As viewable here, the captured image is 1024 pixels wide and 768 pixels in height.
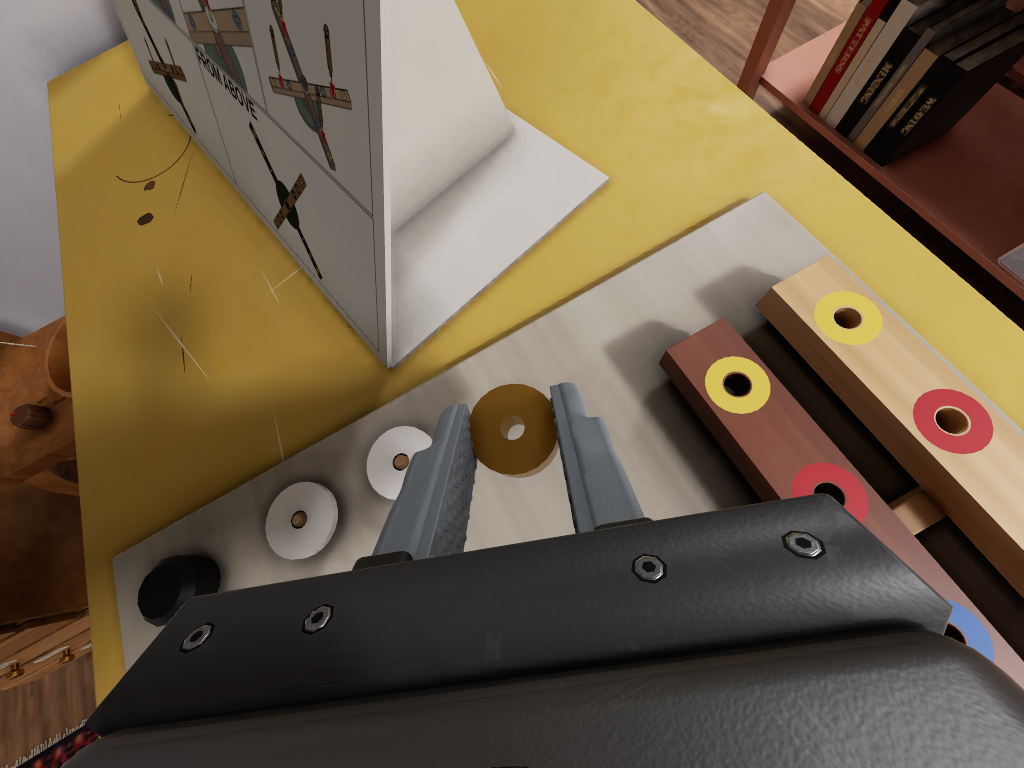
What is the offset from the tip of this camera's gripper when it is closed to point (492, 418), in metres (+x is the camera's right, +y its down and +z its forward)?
(-0.008, 0.000, -0.008)

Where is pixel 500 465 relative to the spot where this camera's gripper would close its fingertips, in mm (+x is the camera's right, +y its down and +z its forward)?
(-5, 17, -14)

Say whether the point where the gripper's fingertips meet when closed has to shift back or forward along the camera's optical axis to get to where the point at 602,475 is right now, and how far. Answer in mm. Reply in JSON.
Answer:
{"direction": "back", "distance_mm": 60}

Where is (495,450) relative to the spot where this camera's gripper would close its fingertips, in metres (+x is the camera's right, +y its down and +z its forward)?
(-0.007, 0.012, -0.012)

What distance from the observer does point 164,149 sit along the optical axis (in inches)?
13.61

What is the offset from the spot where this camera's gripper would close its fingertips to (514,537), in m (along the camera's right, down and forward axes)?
(0.001, 0.064, 0.040)

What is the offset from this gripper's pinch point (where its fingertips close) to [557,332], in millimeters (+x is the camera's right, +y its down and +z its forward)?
(26, -42, 70)

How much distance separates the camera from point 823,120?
1059mm

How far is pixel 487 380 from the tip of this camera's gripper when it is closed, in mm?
71

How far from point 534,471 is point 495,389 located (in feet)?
0.112

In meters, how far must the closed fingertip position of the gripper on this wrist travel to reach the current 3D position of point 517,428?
0.058

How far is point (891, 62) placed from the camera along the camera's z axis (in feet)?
2.858

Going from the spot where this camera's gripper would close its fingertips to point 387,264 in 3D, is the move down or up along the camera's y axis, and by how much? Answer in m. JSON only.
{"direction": "up", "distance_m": 0.068}

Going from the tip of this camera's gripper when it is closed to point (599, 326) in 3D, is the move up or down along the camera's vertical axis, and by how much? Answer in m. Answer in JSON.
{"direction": "up", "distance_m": 0.045}

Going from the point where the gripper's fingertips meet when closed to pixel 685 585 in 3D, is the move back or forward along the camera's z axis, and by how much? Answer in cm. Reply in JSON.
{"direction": "back", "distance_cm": 10.1}

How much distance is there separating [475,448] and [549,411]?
30 mm

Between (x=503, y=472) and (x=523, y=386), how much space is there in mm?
33

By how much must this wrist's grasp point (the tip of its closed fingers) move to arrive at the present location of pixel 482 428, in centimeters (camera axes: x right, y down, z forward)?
(-1.1, 0.4, -0.9)

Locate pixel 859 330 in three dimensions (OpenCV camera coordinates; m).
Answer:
(0.155, -0.024, 0.172)

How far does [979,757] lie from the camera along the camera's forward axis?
0.032 m
